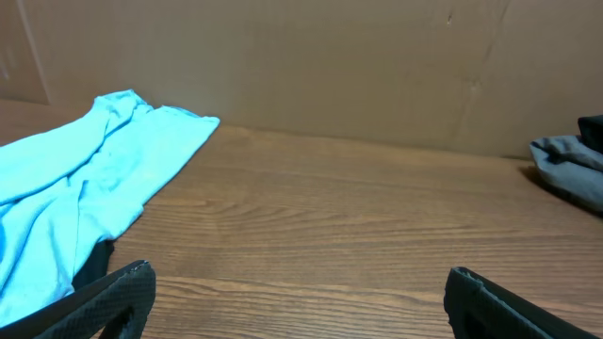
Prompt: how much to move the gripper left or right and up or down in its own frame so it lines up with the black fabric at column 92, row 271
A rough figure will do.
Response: You'd move 19 centimeters left and 13 centimeters down.

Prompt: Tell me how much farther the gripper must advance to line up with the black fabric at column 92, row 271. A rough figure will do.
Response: 13 centimeters more.

